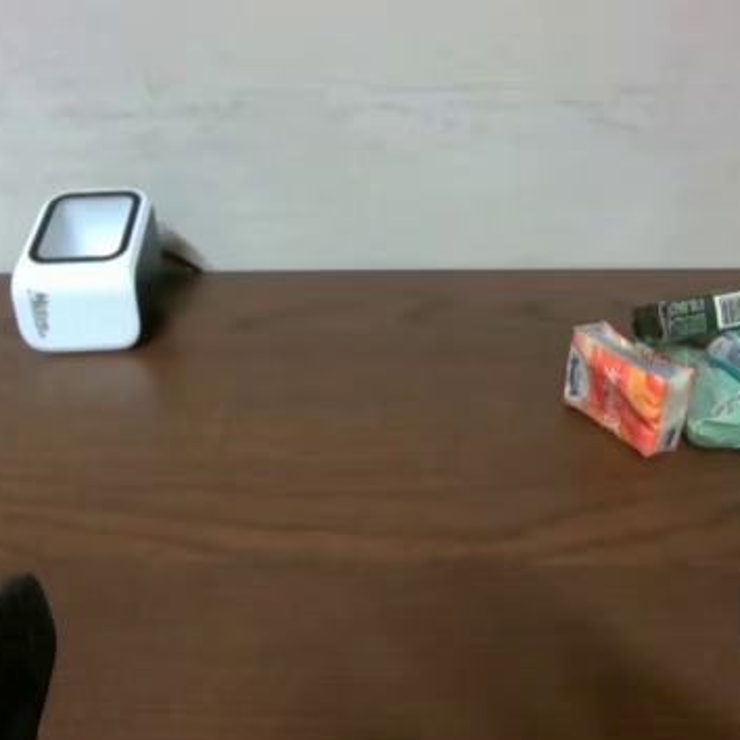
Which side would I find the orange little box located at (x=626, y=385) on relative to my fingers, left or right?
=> right
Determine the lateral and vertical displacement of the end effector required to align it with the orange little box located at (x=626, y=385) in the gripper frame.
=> 132 millimeters to the right / 88 millimeters down
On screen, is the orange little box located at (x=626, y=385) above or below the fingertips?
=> above
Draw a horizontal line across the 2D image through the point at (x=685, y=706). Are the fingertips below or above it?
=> above
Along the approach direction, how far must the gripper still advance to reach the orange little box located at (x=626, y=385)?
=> around 262 millimeters
